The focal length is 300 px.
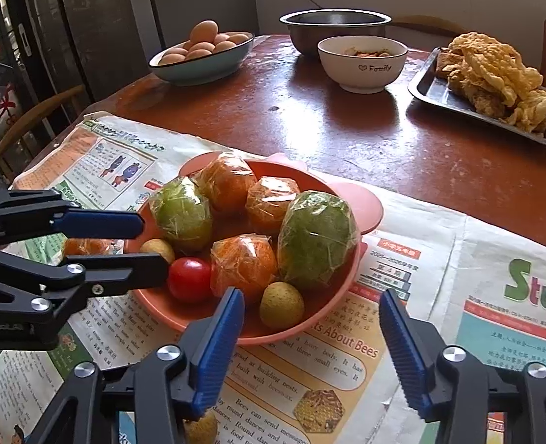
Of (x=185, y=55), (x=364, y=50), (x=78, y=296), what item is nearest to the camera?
(x=78, y=296)

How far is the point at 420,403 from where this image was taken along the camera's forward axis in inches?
2.38

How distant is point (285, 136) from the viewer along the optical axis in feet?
0.97

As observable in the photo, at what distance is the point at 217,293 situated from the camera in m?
0.16

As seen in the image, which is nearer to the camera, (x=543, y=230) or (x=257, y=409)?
(x=257, y=409)

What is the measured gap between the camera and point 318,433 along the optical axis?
0.395 feet

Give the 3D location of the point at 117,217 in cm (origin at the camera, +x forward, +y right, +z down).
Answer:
(17.2, -9.9, -0.3)

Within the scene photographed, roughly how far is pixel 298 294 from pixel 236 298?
4.2 centimetres

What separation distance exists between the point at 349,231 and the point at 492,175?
0.18 metres

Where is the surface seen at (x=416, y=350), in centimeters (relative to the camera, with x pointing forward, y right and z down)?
(7.4, 4.0, 3.7)

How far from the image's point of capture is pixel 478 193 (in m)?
0.21

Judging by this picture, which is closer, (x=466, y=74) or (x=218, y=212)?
(x=218, y=212)

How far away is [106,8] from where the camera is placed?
663 mm

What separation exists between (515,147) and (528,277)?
18.2 cm

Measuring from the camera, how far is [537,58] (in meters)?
0.66

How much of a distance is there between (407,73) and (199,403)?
1.568 ft

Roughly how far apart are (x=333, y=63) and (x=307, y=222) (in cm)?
25.4

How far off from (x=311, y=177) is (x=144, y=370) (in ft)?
0.55

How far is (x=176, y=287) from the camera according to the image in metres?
0.17

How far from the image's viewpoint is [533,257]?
14.9 centimetres

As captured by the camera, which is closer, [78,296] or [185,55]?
[78,296]

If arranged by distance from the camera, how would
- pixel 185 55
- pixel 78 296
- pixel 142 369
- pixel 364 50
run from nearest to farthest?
pixel 142 369
pixel 78 296
pixel 364 50
pixel 185 55

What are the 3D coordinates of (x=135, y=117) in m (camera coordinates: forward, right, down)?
(0.400, -0.210, -0.155)
